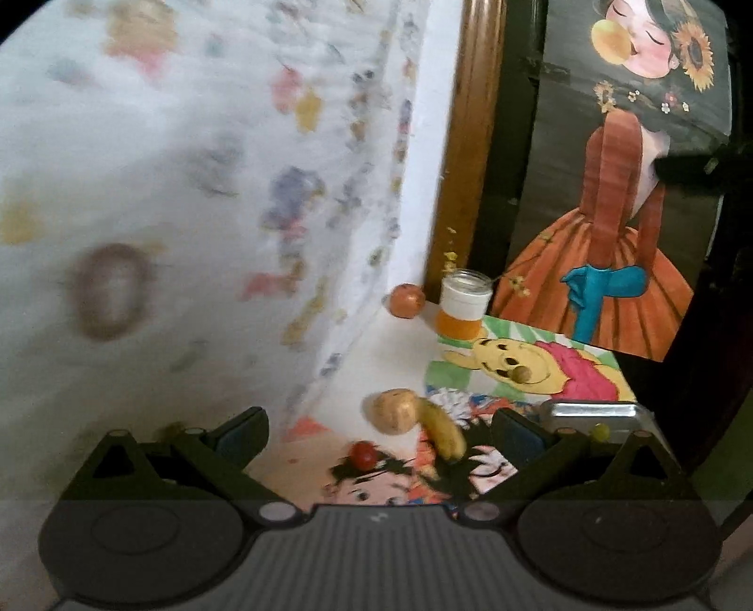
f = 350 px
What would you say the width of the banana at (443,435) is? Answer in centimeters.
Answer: 3.6 cm
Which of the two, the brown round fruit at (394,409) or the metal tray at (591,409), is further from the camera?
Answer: the metal tray
